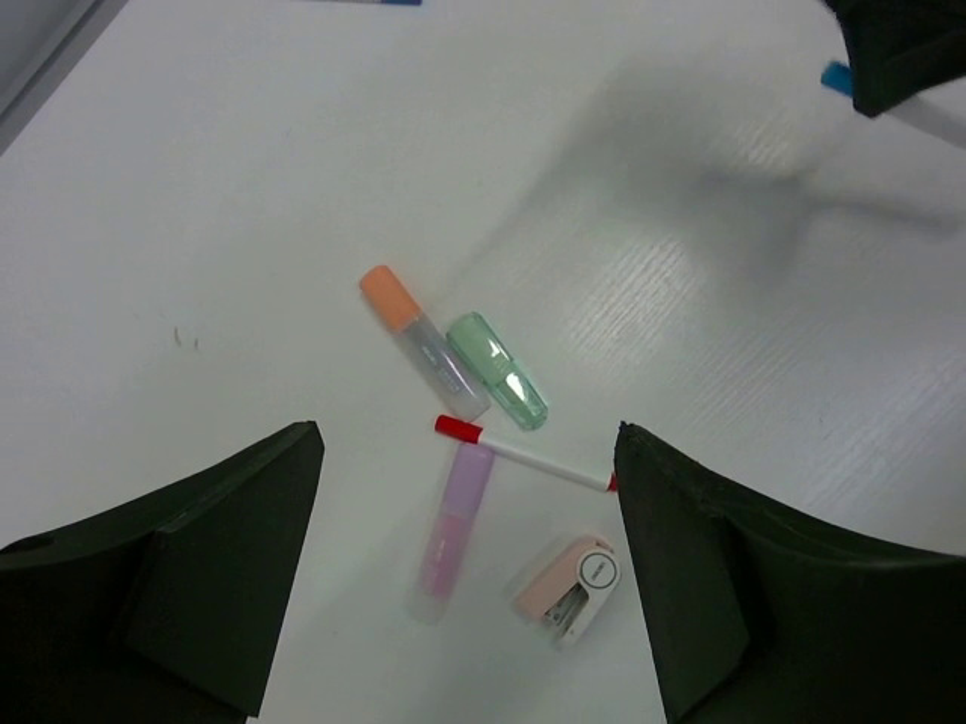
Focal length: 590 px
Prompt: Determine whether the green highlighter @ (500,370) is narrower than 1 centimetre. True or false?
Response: False

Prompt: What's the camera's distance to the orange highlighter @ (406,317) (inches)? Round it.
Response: Roughly 15 inches from the viewpoint.

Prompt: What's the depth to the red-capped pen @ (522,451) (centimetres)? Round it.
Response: The red-capped pen @ (522,451) sits about 38 centimetres away.

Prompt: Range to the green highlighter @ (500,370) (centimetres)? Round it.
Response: Looks like 38 centimetres.

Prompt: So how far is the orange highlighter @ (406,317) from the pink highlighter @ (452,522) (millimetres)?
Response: Around 136 millimetres, point to point.

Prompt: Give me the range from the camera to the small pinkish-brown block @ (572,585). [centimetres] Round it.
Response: 35 centimetres from the camera.

